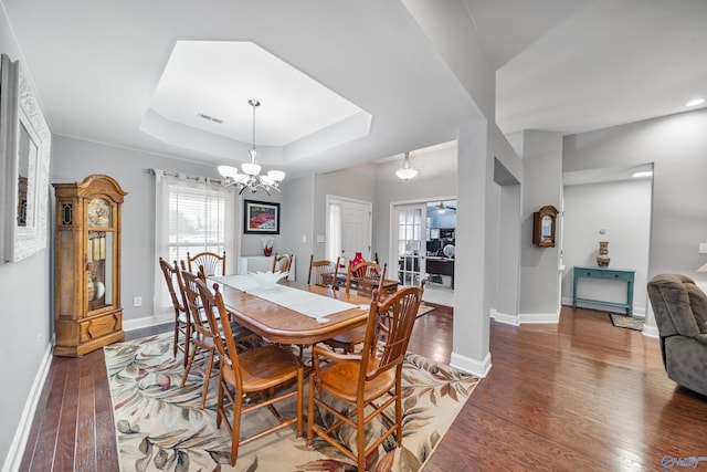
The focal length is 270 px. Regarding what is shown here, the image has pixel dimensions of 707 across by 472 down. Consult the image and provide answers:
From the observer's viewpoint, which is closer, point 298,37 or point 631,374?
point 298,37

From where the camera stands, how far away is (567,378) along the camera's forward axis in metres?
2.51

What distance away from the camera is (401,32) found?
1467 millimetres

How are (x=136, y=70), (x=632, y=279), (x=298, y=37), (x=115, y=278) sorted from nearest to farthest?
(x=298, y=37) → (x=136, y=70) → (x=115, y=278) → (x=632, y=279)

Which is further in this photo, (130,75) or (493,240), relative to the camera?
(493,240)

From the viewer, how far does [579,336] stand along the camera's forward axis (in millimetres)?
3596

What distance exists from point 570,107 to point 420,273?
142 inches

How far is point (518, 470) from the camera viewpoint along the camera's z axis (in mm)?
1519

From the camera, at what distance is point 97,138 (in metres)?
3.23

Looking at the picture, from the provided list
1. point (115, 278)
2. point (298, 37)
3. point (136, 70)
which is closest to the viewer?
point (298, 37)

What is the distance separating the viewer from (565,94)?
3.05 meters

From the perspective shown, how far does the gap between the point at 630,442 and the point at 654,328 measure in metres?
2.86

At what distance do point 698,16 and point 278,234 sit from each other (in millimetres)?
5416

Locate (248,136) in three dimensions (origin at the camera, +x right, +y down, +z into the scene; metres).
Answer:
(-1.57, -1.48, 4.00)

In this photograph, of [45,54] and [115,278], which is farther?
[115,278]

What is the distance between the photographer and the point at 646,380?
8.14 feet

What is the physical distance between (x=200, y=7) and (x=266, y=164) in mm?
3071

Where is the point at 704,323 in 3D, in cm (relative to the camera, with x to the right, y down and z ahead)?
(302, 75, 232)

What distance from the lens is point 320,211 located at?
16.5ft

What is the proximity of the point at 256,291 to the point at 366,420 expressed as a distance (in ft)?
5.17

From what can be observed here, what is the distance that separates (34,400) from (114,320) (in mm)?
1297

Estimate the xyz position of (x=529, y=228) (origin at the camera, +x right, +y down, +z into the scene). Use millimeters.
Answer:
(2741, -120, 4191)

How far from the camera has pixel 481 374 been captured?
252 cm
